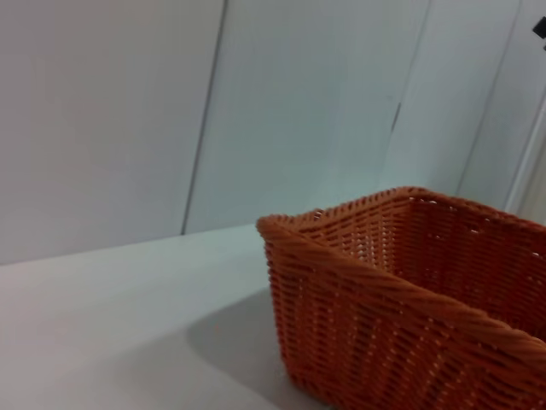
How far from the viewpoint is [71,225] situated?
476 millimetres

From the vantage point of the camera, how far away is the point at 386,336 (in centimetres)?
29.5

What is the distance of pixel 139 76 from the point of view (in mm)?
470

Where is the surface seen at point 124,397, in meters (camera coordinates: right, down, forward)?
(-0.087, 0.117, 0.322)

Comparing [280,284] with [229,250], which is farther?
[229,250]

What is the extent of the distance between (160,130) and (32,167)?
0.127 m

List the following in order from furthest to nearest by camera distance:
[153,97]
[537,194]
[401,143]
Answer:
[537,194] > [401,143] > [153,97]

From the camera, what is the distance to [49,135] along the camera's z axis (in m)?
0.428

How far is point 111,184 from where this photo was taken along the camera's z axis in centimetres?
49.2

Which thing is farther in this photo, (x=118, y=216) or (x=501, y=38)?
(x=501, y=38)

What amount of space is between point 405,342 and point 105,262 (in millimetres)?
304

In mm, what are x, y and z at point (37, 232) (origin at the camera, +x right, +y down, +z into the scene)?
(-199, 22, 454)

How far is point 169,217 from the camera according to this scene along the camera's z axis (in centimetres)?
56.4

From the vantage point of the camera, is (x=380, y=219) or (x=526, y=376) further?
(x=380, y=219)

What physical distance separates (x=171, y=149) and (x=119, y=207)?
0.256ft

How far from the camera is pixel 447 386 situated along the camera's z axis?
0.914 ft

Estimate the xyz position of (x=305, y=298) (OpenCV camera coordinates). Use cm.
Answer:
(2.4, 5.7, 32.5)

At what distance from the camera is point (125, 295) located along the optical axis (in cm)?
43.9

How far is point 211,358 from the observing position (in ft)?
1.251

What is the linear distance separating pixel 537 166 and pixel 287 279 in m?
1.576

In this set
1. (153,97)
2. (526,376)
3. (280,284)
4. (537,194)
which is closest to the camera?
(526,376)

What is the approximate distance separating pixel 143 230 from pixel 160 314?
0.465ft

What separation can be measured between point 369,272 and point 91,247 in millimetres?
310
